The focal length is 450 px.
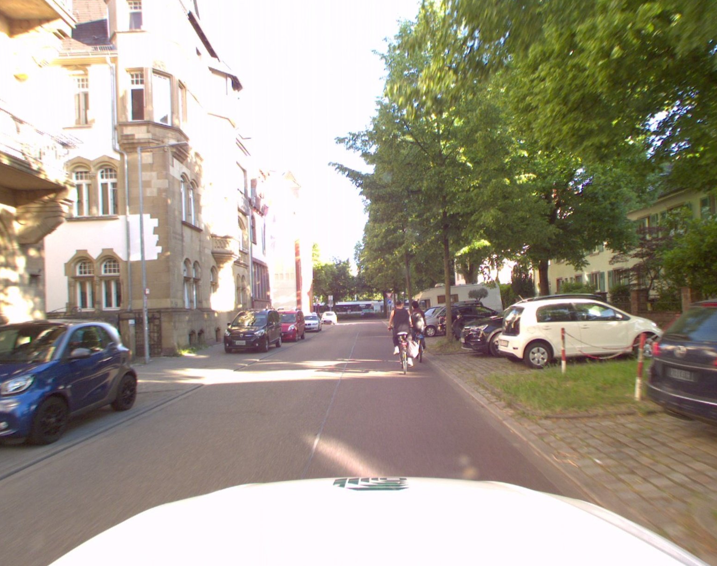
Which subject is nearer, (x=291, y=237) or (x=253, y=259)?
(x=253, y=259)

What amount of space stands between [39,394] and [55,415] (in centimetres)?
41

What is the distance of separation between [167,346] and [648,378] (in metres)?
16.2

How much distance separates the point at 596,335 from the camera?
987 cm

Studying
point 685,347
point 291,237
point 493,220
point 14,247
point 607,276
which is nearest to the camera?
point 685,347

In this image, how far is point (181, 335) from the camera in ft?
58.8

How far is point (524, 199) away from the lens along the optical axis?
13.8 m

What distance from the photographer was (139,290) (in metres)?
17.4

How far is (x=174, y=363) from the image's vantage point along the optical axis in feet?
48.2

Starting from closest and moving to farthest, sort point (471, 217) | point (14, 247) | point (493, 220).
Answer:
point (14, 247)
point (493, 220)
point (471, 217)

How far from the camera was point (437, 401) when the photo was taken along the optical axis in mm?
7268

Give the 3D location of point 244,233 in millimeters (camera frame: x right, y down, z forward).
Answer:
(-7442, -3092, 29605)

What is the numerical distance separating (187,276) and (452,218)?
1119 cm

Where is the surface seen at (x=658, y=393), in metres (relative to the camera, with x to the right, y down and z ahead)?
(3.12, 1.14, 4.61)

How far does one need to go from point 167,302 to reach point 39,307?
7019mm

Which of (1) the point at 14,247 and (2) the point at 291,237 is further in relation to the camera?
(2) the point at 291,237

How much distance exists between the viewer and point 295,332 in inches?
975

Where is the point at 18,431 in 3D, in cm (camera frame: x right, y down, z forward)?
(-404, 174, 532)

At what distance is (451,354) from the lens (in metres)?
14.0

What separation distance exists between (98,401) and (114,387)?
21.2 inches

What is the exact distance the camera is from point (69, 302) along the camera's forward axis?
17.5 metres

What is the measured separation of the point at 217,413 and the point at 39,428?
7.38ft

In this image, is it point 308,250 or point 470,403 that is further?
point 308,250
